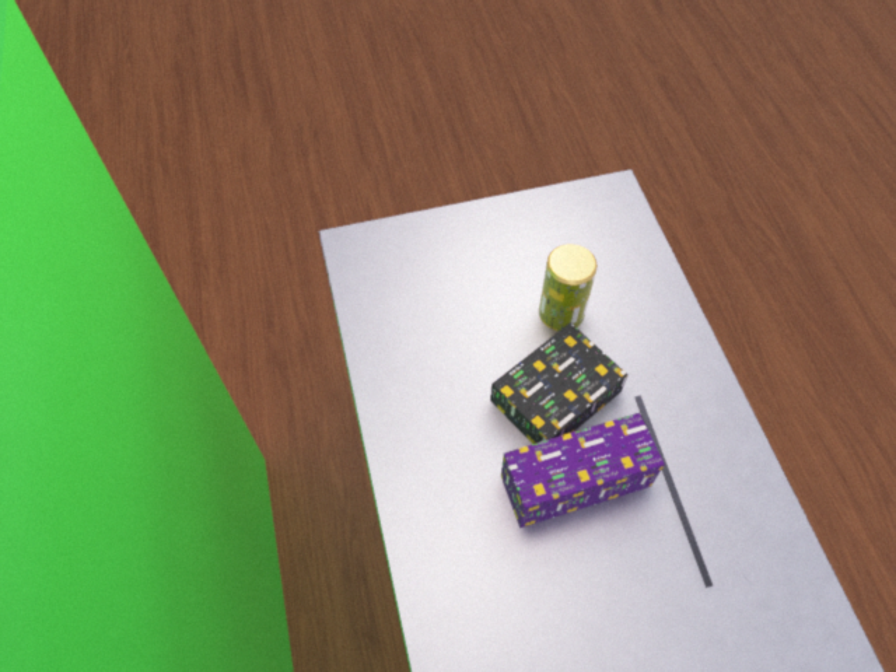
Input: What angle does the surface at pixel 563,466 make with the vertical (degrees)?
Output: 90
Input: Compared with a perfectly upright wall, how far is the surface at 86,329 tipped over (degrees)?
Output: 0
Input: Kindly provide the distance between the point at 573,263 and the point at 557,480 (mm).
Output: 282
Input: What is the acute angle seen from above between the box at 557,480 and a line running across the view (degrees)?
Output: 17
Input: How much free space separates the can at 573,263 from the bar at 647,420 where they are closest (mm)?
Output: 127
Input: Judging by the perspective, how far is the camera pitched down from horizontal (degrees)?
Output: 59
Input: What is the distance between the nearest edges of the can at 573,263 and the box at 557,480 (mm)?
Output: 171
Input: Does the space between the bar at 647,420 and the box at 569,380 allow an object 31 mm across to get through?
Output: no
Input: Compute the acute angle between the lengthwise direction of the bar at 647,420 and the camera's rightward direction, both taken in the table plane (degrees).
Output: 78
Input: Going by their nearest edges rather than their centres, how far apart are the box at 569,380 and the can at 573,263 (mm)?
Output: 13
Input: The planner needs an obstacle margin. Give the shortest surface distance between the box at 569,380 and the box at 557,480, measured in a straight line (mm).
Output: 7
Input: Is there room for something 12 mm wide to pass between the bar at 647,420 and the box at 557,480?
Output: yes
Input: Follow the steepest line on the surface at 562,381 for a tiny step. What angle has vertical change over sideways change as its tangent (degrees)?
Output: 0
